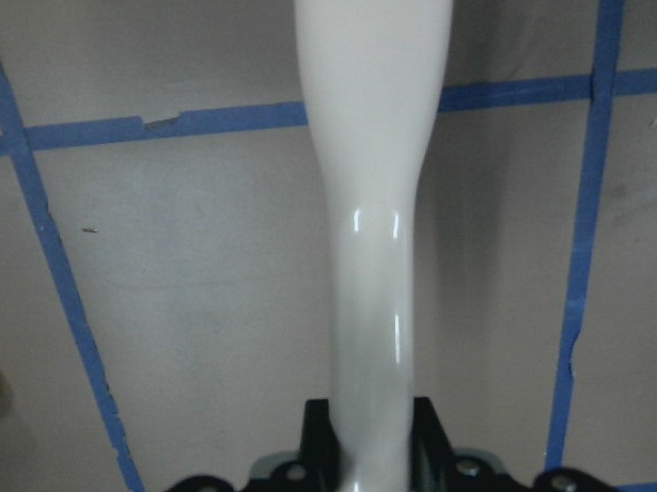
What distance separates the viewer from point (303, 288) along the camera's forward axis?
238 millimetres

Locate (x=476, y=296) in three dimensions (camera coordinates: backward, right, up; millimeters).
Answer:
(-241, 73, -25)

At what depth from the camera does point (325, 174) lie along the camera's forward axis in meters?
0.131

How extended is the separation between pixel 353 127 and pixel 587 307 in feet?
0.601

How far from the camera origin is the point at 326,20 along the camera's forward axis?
0.376ft

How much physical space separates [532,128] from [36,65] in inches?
8.00

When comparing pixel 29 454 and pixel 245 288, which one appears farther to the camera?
pixel 29 454

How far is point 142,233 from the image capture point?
0.226 meters

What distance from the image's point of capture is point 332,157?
4.97 inches

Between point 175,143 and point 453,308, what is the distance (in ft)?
0.494

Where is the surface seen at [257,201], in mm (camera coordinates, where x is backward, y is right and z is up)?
(-220, -31, 20)

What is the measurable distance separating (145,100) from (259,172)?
0.176 feet

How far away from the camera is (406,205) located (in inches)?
5.08

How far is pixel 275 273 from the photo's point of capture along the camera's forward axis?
0.235 metres

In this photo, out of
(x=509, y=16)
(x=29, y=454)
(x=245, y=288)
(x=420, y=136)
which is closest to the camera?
(x=420, y=136)

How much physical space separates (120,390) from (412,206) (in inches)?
8.09

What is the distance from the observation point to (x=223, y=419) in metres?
0.272

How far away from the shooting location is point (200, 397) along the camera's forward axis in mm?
265

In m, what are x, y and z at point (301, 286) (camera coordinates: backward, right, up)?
(-0.238, -0.013, -0.020)

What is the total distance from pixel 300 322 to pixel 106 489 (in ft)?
0.541

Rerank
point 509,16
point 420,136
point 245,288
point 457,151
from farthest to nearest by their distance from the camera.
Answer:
point 245,288
point 457,151
point 509,16
point 420,136

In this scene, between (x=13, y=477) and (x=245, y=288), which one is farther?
(x=13, y=477)

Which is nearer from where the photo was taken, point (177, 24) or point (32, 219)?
point (177, 24)
